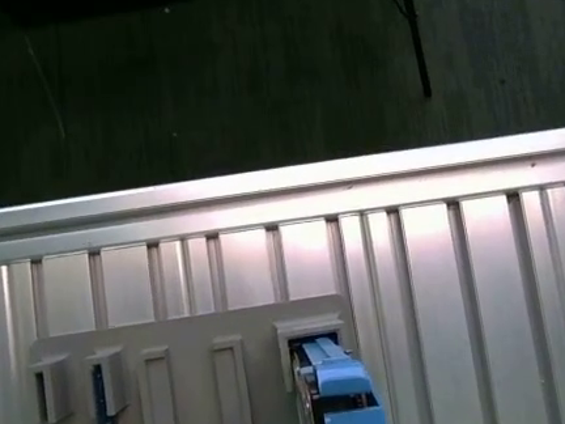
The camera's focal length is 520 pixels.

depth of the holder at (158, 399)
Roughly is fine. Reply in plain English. Somewhere near 308 mm.
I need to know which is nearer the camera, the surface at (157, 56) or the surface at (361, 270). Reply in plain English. The nearer one is the surface at (361, 270).
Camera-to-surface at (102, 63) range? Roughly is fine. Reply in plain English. 1155 mm.
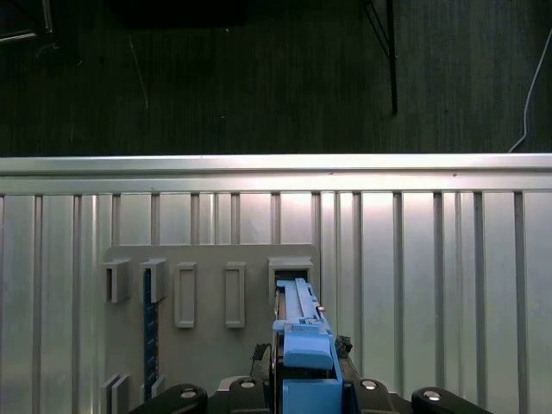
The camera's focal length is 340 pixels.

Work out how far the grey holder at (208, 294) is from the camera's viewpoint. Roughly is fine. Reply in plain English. It's 319 mm away.
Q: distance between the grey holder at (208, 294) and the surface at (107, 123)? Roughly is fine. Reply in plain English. I'd say 1062 mm.
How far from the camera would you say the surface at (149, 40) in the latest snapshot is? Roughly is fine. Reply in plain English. About 1171 mm from the camera.
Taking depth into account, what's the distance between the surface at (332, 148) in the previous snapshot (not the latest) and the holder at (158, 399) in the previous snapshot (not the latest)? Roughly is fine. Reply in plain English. My estimate is 868 mm.
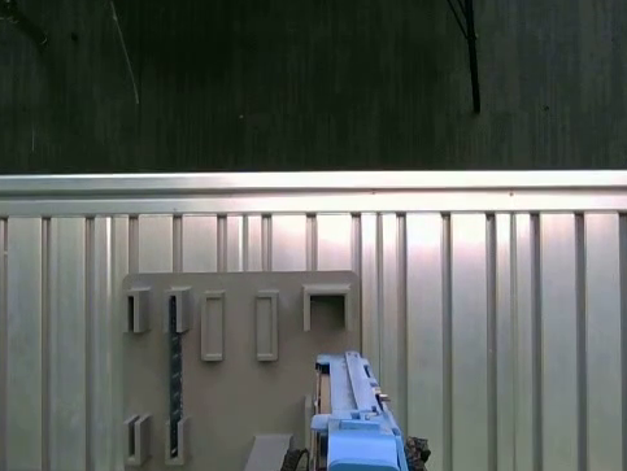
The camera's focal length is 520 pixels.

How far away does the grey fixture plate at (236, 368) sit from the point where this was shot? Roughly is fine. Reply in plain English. Roughly 436 mm from the viewpoint.
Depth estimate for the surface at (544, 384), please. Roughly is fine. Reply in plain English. Depth: 443 mm.
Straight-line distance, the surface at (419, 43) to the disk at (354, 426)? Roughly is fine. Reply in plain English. Roughly 1293 mm.
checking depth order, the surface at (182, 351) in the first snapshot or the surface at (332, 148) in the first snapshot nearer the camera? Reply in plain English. The closer one is the surface at (182, 351) in the first snapshot.
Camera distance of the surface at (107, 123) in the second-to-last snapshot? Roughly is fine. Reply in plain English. Looks like 1166 mm.
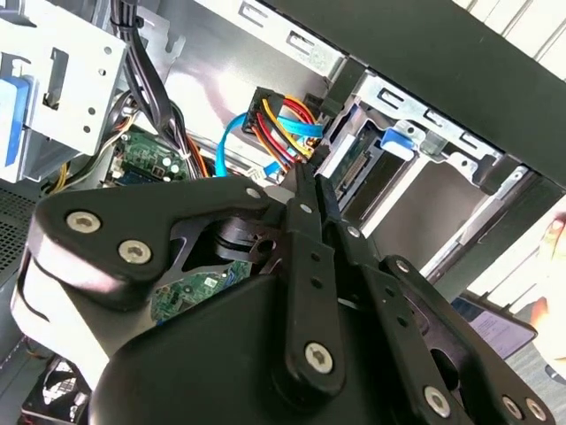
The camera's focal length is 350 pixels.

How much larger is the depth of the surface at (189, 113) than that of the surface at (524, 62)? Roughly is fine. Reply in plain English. Approximately 186 mm.
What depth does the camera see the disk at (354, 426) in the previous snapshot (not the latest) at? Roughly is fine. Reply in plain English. I'd say 135 mm.
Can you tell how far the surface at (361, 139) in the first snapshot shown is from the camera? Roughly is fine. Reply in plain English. Looks like 1123 mm.
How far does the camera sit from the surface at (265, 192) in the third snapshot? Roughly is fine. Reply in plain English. Estimated at 460 mm.
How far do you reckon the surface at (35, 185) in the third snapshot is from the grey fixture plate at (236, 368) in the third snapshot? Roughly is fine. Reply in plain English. About 242 mm.
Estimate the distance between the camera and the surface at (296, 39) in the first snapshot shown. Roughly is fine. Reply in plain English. Around 1164 mm.
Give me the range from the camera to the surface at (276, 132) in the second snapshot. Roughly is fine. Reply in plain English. It's 1150 mm away.
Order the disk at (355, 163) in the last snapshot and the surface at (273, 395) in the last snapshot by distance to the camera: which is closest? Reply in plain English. The surface at (273, 395) in the last snapshot is the nearer one.
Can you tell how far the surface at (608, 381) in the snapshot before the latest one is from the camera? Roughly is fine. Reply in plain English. Roughly 442 mm from the viewpoint.
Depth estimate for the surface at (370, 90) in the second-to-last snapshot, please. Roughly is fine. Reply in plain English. Looks like 1283 mm.
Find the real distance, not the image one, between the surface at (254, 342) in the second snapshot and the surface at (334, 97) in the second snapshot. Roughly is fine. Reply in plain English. About 998 mm.
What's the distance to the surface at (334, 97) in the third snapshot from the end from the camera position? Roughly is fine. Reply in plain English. Close to 1150 mm.
